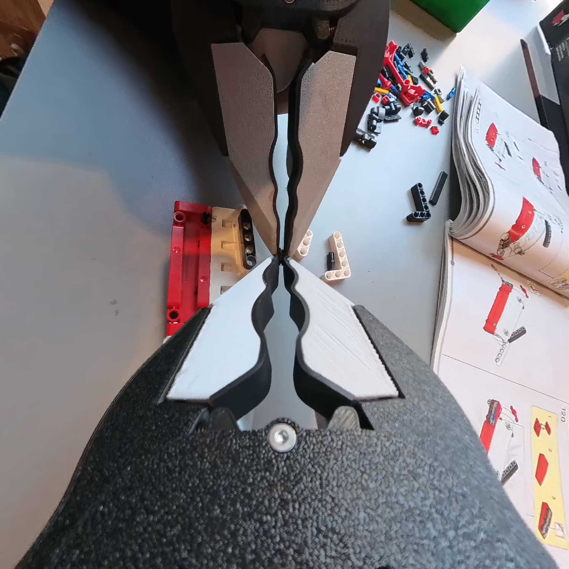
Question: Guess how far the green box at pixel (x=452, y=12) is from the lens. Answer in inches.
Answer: 12.8

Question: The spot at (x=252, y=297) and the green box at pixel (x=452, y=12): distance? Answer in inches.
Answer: 19.7

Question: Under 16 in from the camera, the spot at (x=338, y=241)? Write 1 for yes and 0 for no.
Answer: 1

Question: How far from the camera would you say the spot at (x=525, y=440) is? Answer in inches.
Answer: 8.4

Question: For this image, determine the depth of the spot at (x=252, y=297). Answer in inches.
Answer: 4.0

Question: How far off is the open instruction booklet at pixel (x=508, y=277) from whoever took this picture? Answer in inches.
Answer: 9.7

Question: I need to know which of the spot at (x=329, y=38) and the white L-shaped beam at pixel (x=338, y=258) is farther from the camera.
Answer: white L-shaped beam at pixel (x=338, y=258)

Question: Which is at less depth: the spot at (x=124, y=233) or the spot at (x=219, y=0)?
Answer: spot at (x=219, y=0)

